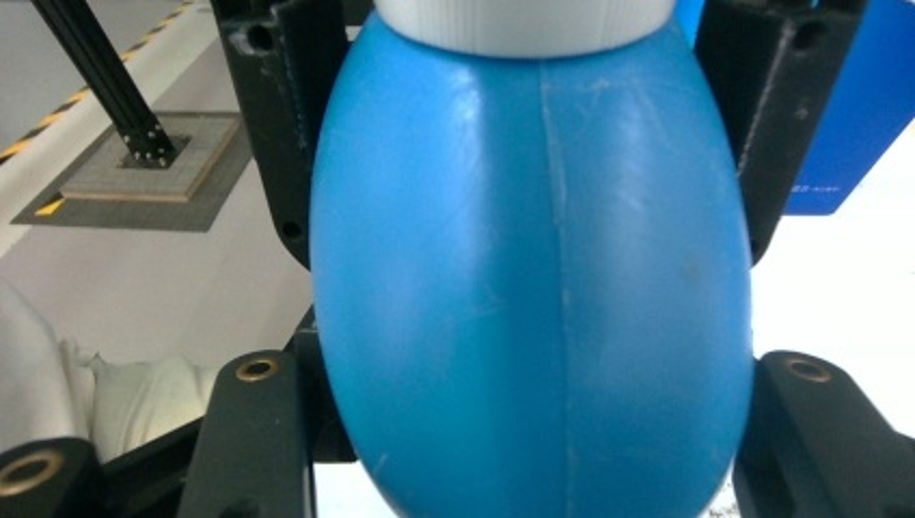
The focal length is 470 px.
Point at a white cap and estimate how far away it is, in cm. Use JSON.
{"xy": [484, 26], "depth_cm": 5.1}
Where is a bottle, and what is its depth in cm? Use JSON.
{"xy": [531, 257], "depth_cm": 5.3}
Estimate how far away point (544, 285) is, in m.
0.053
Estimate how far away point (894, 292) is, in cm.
29.6
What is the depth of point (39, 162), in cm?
156.9
